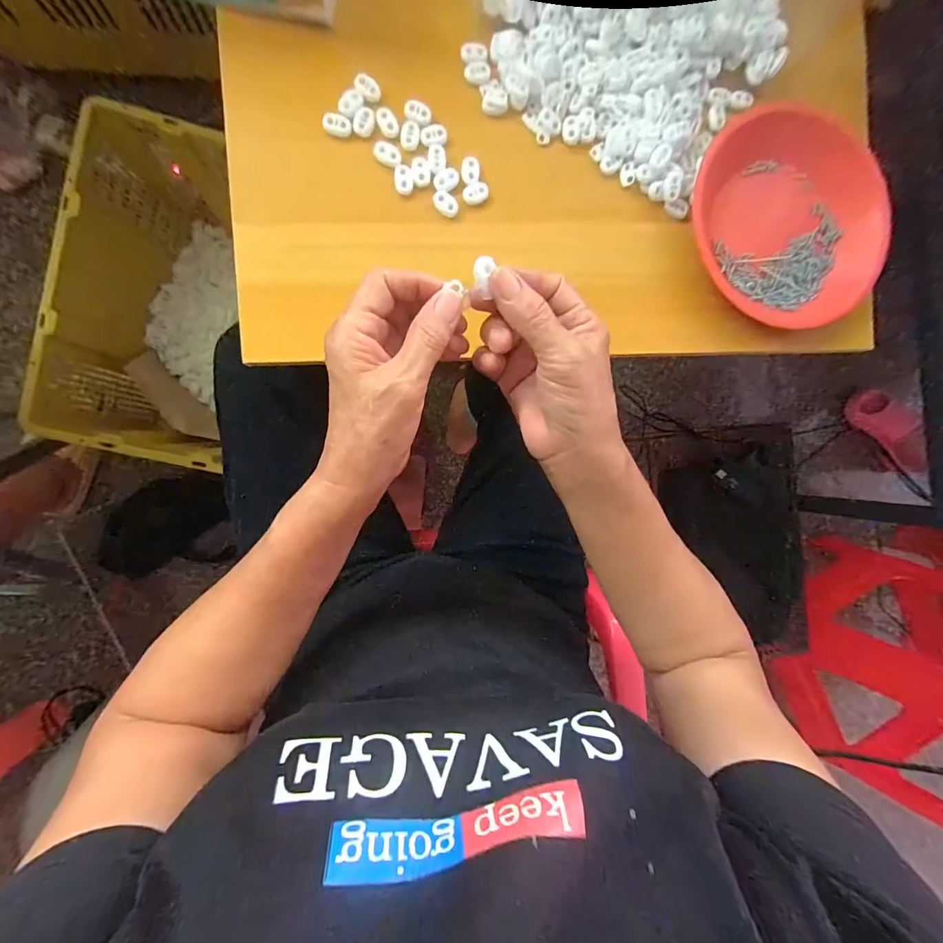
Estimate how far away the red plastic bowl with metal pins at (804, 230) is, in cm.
37.8
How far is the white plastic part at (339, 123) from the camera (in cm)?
33.1
